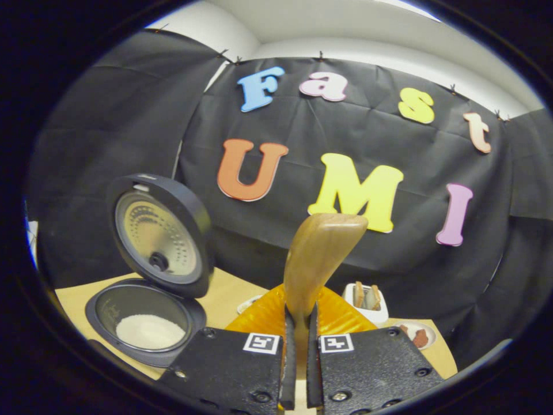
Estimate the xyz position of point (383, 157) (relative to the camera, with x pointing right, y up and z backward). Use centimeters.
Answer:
(41.9, 23.1, -61.7)

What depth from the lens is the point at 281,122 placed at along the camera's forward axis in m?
0.728

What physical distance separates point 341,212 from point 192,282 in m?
0.573

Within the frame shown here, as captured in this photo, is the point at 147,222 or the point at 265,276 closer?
the point at 147,222

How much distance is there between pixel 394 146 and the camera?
596 millimetres

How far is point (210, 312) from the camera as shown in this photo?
17.40 inches

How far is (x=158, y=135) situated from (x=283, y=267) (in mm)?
908

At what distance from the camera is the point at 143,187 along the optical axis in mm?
194

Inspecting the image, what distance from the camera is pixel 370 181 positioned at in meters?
0.636

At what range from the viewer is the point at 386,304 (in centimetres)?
58.2

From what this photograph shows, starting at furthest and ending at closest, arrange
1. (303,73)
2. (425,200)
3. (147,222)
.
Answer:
1. (303,73)
2. (425,200)
3. (147,222)

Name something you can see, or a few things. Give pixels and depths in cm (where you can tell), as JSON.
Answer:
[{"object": "rice cooker", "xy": [144, 323]}, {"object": "wooden spoon", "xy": [317, 259], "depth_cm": 8.0}]

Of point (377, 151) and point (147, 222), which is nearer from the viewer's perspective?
point (147, 222)

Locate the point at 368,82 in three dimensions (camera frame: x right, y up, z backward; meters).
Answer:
(0.417, 0.692, -0.601)

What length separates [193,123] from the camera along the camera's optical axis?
0.797 metres

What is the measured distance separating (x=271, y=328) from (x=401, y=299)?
813 mm

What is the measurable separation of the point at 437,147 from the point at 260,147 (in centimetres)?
78.5

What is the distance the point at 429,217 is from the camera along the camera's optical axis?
53.3 cm
